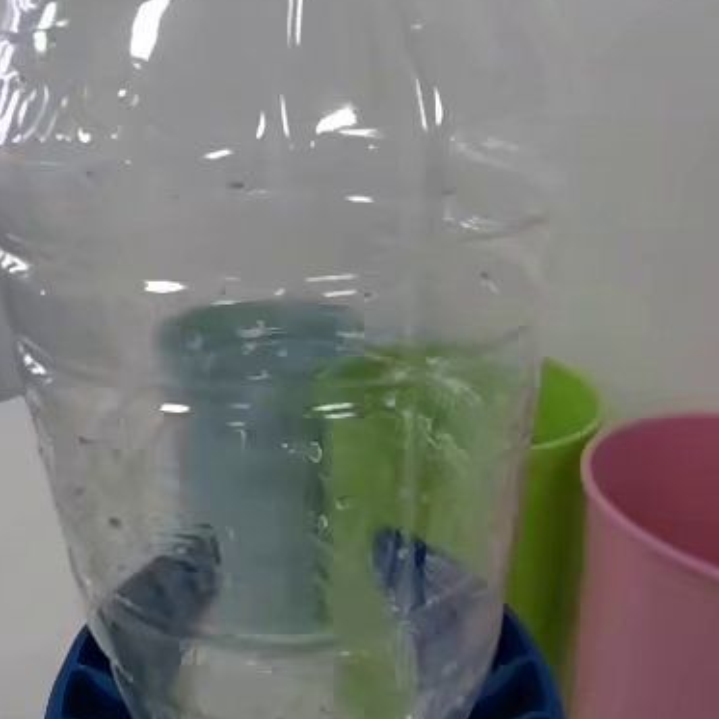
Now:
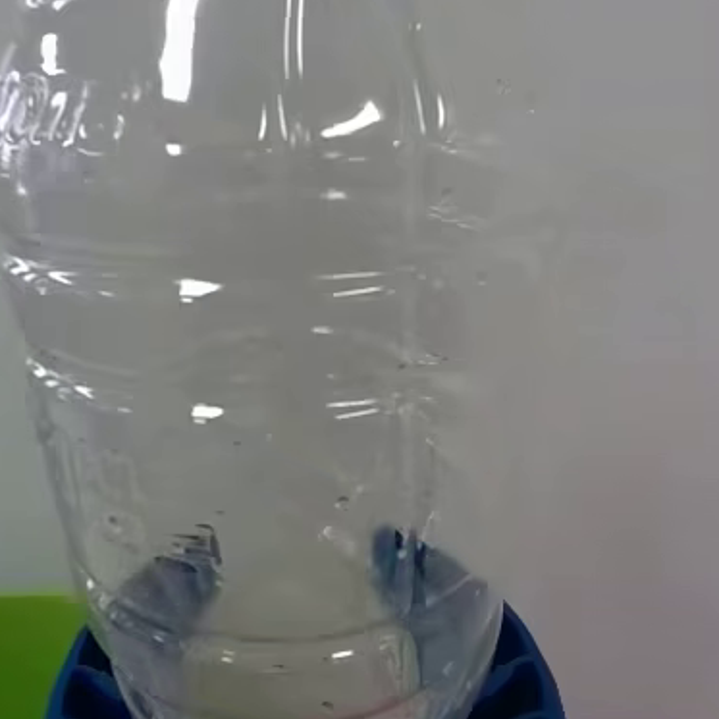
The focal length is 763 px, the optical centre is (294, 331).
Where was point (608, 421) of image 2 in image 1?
out of view
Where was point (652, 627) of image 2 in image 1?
out of view
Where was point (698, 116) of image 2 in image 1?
out of view
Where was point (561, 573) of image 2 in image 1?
out of view
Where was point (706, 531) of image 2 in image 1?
out of view
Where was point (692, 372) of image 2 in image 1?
out of view
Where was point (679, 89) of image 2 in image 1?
out of view
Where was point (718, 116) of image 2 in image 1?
out of view
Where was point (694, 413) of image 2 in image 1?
out of view
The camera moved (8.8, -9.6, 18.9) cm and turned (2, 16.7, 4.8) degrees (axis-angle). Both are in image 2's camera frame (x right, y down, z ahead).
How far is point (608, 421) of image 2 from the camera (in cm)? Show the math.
In image 1: out of view, so can't triangulate
Estimated depth ≈ 38.9 cm
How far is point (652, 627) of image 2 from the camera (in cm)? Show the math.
In image 1: out of view, so can't triangulate
Estimated depth ≈ 42.3 cm
